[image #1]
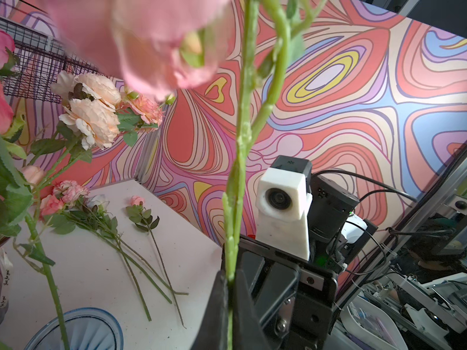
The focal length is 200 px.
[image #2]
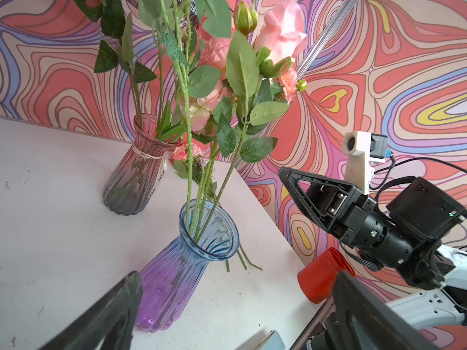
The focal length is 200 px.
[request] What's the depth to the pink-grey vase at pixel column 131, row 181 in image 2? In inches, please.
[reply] 17.0
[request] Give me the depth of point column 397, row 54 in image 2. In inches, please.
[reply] 26.8
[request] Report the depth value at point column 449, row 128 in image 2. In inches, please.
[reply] 22.9
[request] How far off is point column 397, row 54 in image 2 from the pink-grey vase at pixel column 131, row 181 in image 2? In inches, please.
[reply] 37.1
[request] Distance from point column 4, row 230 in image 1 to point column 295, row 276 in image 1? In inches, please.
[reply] 9.6
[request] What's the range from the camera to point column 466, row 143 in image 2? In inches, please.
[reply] 22.0
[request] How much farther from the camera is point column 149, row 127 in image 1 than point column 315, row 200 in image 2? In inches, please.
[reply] 7.1
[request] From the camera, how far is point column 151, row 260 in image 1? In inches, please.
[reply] 24.6
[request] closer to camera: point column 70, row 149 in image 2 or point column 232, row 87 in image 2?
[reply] point column 232, row 87 in image 2
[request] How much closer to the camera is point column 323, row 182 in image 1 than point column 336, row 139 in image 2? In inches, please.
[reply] 22.3
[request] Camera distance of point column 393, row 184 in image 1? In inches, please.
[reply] 25.9
